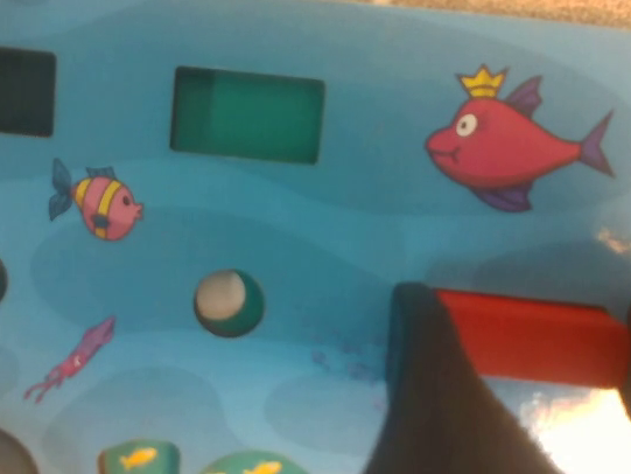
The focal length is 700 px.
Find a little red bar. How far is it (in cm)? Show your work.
Pixel: (525, 335)
Endpoints: (526, 379), (535, 301)
Apparent span = sqrt((535 - 526)**2 + (379 - 301)**2) = 79 px
Physical span ~ 1.3 cm
Depth = focal length * physical span / apparent span = 700 * 1.3 / 79 = 11.5 cm
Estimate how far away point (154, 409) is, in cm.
12.9
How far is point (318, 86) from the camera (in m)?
0.119
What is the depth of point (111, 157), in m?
0.122
